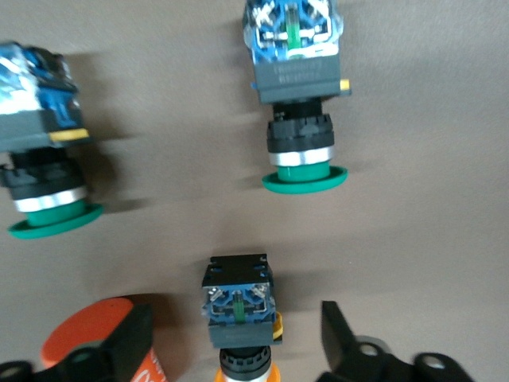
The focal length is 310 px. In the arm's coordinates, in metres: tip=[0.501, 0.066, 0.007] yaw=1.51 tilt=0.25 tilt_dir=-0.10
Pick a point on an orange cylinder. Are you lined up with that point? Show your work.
Orange cylinder: pixel (89, 326)
Where the gripper would land: (237, 311)
Gap right in the picture: about -0.079 m
Gap up in the picture: about -0.006 m
Picture right, in the arm's axes = (cos(yaw), sin(yaw)) = (cos(1.51), sin(1.51)) = (0.061, 0.998)
Picture up, in the arm's axes = (-sin(yaw), cos(yaw)) = (-0.998, 0.061)
Move = gap right * picture right + gap up * picture up = -0.079 * (0.061, 0.998) + (-0.006) * (-0.998, 0.061) = (0.001, -0.079) m
New position = tip + move = (0.501, 0.066) + (0.001, -0.079) = (0.502, -0.013) m
Length of the move = sqrt(0.001^2 + (-0.079)^2) = 0.079 m
Lined up (within 0.02 m)? 0.079 >= 0.02, so no
